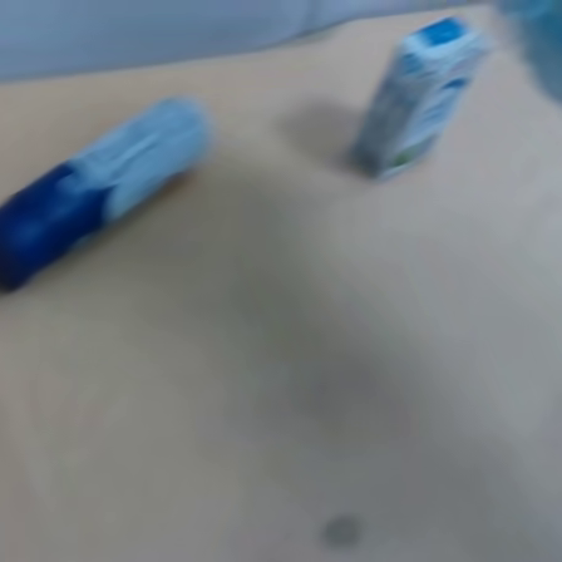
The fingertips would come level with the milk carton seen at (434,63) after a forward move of 432mm.
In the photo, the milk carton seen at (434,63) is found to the right of the gripper.
